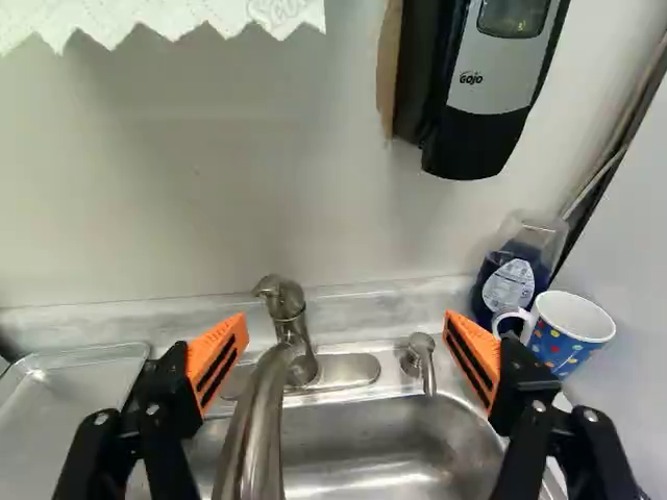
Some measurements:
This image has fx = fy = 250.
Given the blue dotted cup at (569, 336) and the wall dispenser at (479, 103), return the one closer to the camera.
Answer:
wall dispenser
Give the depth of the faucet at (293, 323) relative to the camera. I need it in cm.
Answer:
30.5
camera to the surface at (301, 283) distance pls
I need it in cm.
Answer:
42.9
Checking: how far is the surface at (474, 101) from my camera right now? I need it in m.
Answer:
0.207
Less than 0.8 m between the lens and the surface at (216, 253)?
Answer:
Yep.
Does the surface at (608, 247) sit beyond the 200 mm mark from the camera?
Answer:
Yep.
